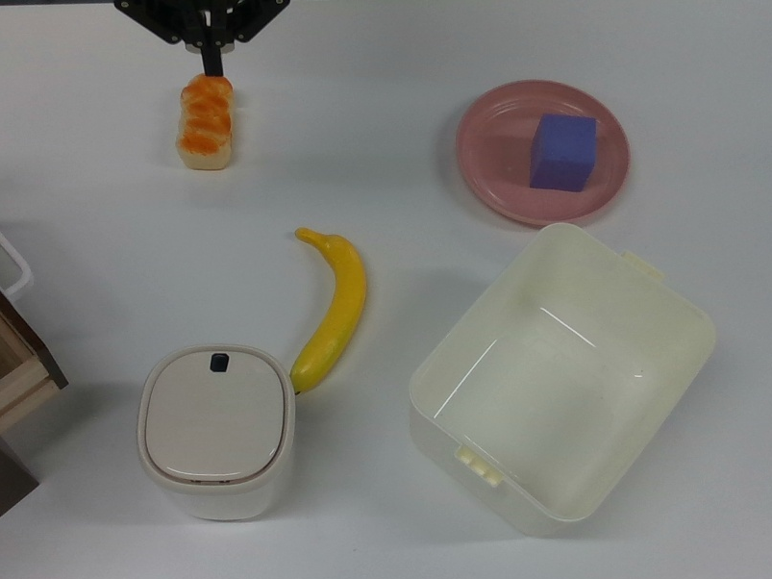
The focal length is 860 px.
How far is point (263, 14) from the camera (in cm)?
63.1
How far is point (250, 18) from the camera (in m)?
0.634
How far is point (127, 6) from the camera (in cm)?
61.2
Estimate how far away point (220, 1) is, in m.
0.605
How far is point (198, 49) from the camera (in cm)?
66.8
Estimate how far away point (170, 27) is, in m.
0.638
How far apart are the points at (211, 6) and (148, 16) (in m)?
0.050
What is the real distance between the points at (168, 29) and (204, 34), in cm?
3.1
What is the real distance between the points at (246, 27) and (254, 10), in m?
0.015
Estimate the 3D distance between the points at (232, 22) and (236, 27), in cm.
0.7
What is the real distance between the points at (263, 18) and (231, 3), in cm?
2.8
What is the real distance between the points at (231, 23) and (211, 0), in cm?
4.8
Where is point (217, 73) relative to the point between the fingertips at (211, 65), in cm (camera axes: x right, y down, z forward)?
0.6, 0.8, -0.7
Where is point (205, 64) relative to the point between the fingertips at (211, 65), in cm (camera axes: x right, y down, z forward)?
-0.2, 0.5, -1.8
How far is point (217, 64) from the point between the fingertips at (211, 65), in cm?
1.9
